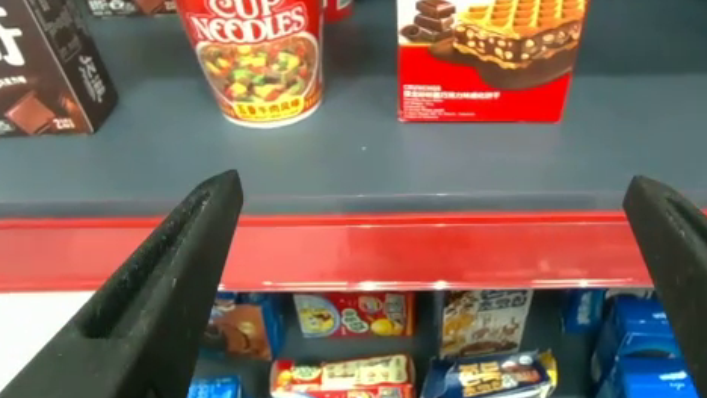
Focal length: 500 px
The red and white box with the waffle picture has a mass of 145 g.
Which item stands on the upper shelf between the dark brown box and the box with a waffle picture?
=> The cup of noodles
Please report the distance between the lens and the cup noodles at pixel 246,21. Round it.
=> Approx. 25 cm
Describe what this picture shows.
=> A gripper's two dark fingers reach toward grey store shelves with a red front edge, holding a noodle cup, boxed snacks and other packaged treats.
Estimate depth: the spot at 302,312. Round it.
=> Approx. 59 cm
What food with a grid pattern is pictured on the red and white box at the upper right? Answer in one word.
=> Waffle
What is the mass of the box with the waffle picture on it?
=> The box with the waffle picture has a mass of 145 g.
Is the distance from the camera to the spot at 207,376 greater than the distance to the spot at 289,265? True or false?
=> True
